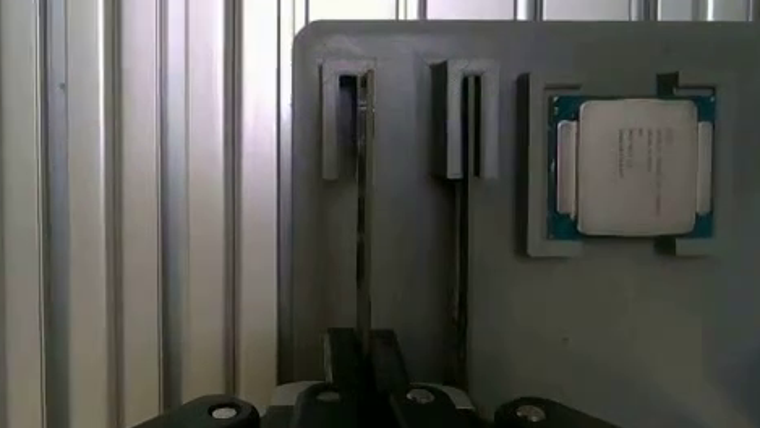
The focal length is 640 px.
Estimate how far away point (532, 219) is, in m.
0.198
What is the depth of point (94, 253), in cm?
21.3
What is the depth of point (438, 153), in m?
0.197
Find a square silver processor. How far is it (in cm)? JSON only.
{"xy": [634, 185], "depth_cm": 19.5}
